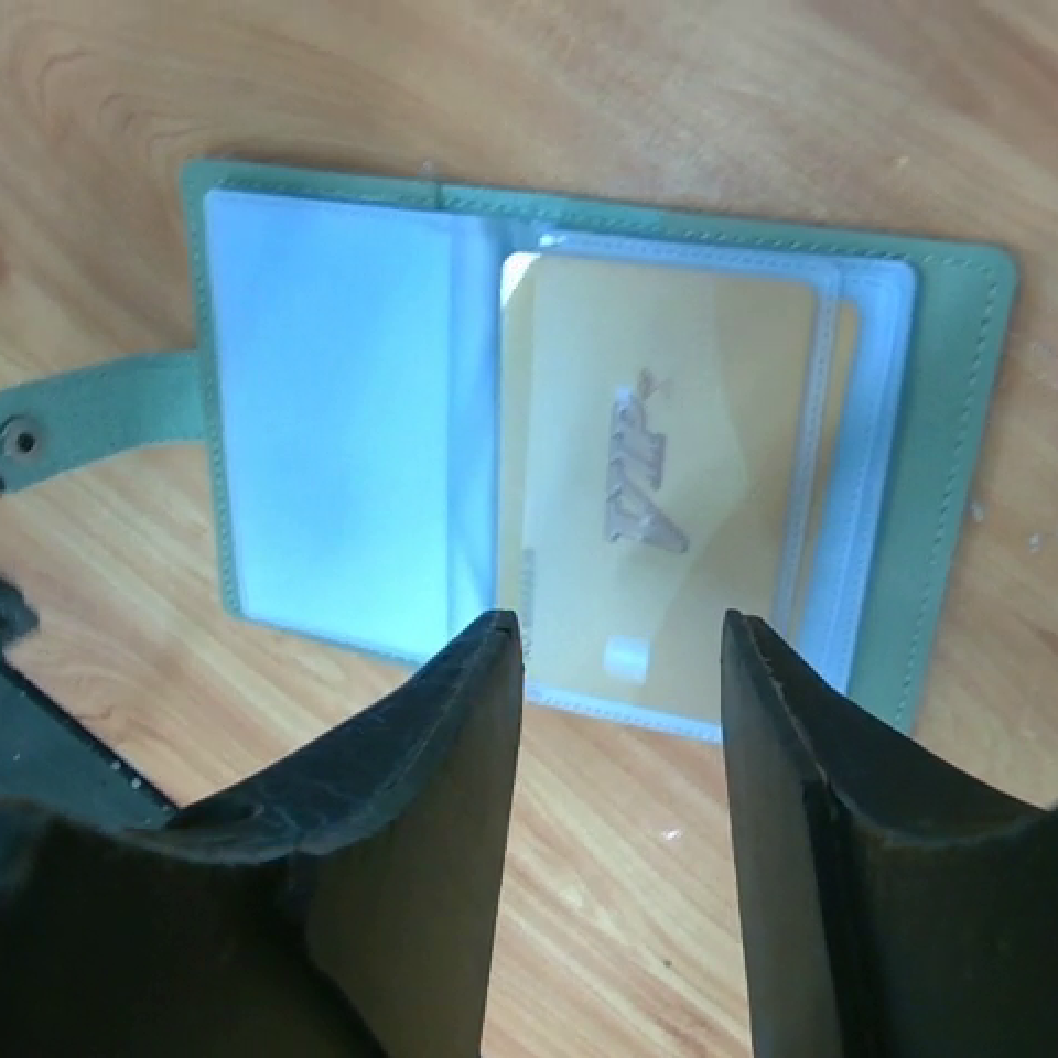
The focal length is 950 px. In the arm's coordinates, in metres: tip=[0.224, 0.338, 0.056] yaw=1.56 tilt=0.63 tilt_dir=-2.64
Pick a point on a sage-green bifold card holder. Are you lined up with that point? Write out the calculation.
Sage-green bifold card holder: at (605, 417)
Where the gripper would land if lowered straight down: (656, 554)
Gap right in the picture ≈ -0.010 m
Gap up in the picture ≈ 0.027 m
Picture right, in the arm's axes = (cos(yaw), sin(yaw)) = (cos(1.56), sin(1.56)) = (0.011, 1.000)
Picture up, in the arm's axes = (-sin(yaw), cos(yaw)) = (-1.000, 0.011)
Move = gap right × picture right + gap up × picture up = -0.010 × (0.011, 1.000) + 0.027 × (-1.000, 0.011) = (-0.027, -0.010) m
New position = tip + move = (0.224, 0.338) + (-0.027, -0.010) = (0.197, 0.328) m
Distance to move = √((-0.027)² + (-0.010)²) = 0.029 m
Lined up (within 0.02 m)? 0.029 ≥ 0.02, so no
